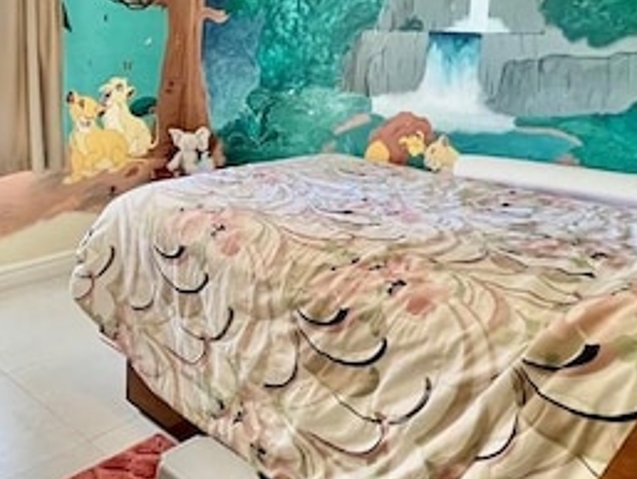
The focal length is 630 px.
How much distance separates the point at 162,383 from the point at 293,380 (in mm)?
559

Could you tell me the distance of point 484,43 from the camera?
2998 millimetres

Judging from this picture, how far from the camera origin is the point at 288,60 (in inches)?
142

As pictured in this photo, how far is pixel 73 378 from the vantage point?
8.32 ft

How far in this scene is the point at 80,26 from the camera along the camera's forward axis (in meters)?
3.21

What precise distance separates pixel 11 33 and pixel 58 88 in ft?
1.28

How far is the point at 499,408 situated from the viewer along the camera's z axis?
1.51m

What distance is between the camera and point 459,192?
2.72 m

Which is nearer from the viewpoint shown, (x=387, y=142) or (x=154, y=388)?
(x=154, y=388)

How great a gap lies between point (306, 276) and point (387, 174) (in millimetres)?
1325

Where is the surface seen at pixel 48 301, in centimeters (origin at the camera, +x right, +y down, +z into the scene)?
(-144, 33, 319)

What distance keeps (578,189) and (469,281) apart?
4.20ft

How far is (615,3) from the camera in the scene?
8.88 feet

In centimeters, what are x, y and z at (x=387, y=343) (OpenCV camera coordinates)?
(14, 24, 165)

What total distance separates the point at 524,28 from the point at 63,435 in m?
2.48

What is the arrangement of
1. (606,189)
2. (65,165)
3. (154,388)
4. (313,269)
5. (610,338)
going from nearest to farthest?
(610,338) → (313,269) → (154,388) → (606,189) → (65,165)

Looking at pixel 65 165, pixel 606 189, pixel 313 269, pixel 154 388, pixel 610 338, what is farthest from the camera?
pixel 65 165

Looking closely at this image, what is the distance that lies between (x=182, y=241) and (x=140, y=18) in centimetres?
212

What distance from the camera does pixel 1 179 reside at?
10.1 feet

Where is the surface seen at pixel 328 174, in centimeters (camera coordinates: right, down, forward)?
(2, -30, 289)

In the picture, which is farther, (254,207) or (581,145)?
(581,145)

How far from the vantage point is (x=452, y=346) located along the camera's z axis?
1.59 meters

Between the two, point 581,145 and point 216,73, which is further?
point 216,73
